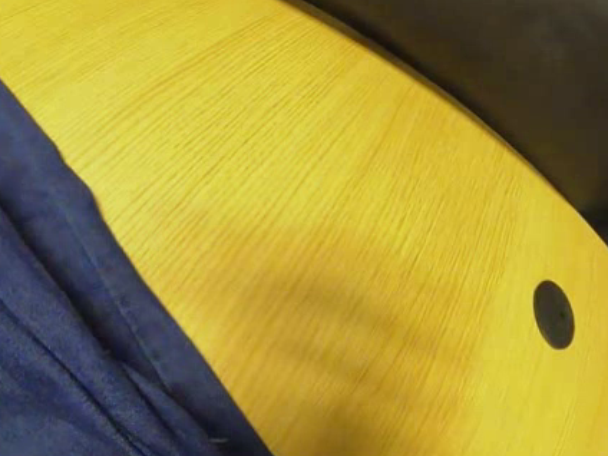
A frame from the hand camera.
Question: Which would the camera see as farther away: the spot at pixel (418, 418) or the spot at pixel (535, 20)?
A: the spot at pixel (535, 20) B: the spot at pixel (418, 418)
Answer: A: the spot at pixel (535, 20)

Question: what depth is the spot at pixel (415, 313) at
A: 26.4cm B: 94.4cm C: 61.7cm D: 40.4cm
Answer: A: 26.4cm

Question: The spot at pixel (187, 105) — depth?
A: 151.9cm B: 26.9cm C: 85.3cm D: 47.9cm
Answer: B: 26.9cm

